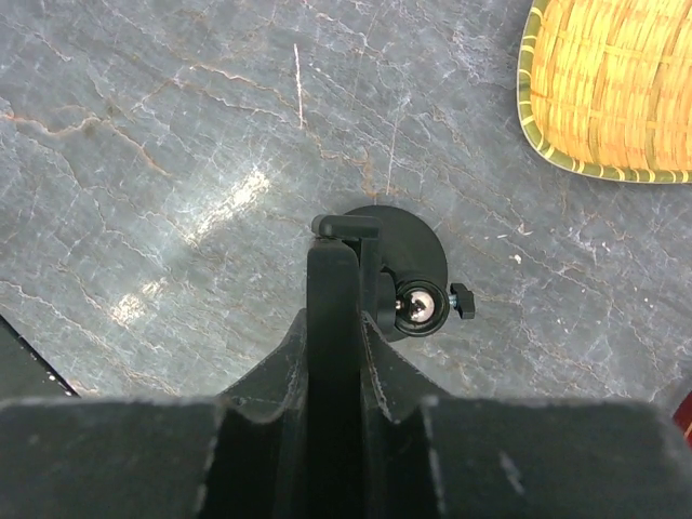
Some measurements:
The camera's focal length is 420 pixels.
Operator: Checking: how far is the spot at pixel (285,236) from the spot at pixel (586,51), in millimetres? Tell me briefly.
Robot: Roughly 287 millimeters in a straight line.
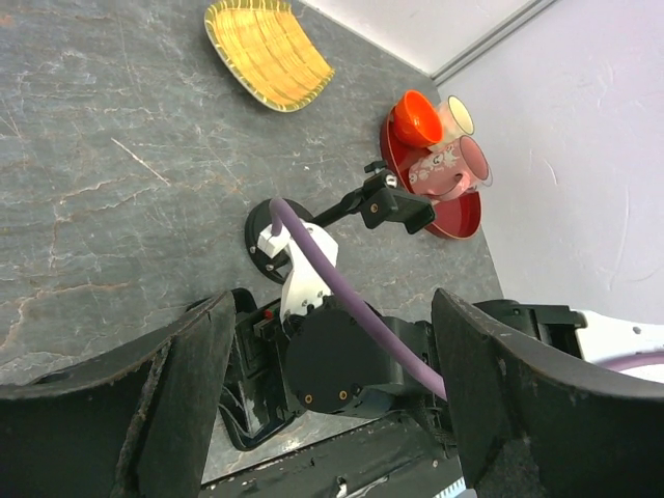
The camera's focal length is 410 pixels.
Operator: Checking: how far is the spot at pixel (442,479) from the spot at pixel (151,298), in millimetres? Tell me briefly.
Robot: Roughly 447 millimeters in a straight line.
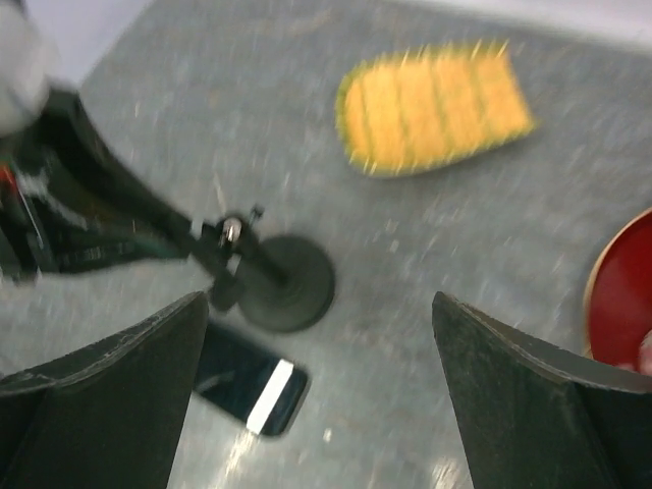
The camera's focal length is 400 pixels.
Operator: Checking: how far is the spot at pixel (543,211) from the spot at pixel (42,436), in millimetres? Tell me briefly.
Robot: Roughly 453 millimeters in a straight line.
